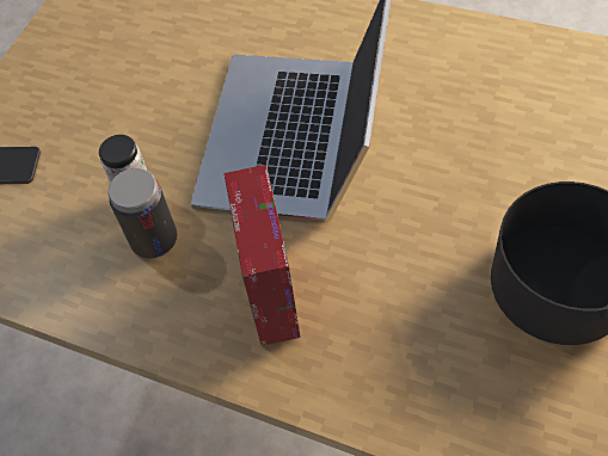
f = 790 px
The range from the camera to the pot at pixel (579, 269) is 1179 millimeters.
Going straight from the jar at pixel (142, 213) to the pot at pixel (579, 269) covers 640 millimeters.
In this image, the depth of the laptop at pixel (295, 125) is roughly 1343 millimeters.
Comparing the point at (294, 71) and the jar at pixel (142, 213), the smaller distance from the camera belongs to the jar at pixel (142, 213).
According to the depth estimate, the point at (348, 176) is 1132 millimeters from the camera.
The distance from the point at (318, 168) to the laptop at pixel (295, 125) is 99 millimeters.
